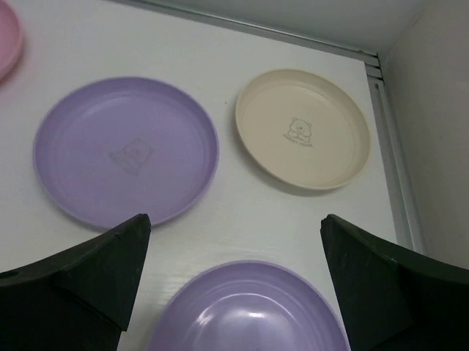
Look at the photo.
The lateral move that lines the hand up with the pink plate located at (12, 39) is 291 millimetres left.
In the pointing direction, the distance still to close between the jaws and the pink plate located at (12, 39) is 303 millimetres.
